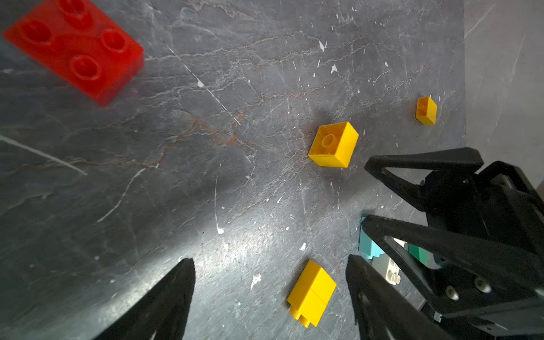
What two moves in the plane perpendicular to the gripper's axis would put the TCP in line with the yellow brick?
Answer: Translate 35mm right and 80mm down.
